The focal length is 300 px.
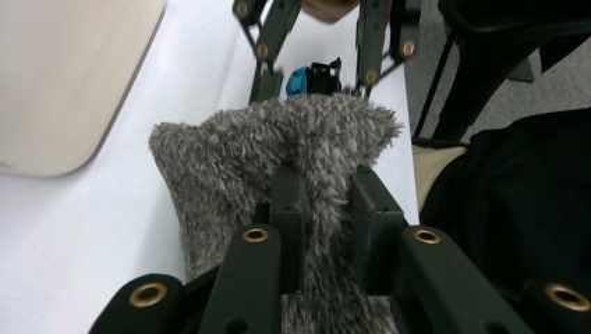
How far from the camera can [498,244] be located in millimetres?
305

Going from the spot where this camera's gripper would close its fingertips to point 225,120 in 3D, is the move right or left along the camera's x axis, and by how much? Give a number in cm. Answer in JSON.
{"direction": "left", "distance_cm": 3.6}

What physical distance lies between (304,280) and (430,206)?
319 millimetres

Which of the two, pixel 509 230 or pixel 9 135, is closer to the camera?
pixel 9 135

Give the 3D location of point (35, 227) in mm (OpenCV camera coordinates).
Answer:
(-203, 47, 234)

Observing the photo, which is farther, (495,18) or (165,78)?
(495,18)

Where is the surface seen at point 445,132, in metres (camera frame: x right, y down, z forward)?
(0.278, -0.064, 0.560)

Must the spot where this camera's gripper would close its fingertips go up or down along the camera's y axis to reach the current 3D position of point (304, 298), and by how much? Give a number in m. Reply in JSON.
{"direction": "down", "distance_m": 0.034}

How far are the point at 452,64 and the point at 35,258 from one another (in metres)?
1.40

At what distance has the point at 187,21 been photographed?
33.8 centimetres

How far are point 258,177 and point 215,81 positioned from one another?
8.98 inches

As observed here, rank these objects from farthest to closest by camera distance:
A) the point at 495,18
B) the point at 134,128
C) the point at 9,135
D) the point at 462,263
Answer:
the point at 495,18
the point at 134,128
the point at 9,135
the point at 462,263

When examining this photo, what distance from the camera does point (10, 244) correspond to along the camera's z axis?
0.23 metres

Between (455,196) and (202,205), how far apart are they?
12.78 inches

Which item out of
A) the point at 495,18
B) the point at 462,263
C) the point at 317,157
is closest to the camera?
the point at 462,263

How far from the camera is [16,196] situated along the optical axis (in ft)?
0.80

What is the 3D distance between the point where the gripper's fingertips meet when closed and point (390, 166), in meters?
0.18

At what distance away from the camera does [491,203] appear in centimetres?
32.4

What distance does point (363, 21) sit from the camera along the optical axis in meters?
0.15

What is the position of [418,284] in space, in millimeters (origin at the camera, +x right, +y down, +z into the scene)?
(25, 24, 60)

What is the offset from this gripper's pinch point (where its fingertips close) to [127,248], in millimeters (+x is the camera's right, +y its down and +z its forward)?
(-139, 55, 118)

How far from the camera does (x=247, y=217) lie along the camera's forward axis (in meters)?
0.11

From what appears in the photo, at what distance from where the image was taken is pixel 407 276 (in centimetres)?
6.7

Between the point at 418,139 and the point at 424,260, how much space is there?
0.48 m

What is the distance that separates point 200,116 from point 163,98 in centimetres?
4.2

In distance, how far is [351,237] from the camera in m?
0.09

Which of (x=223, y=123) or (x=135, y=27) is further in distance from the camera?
(x=135, y=27)
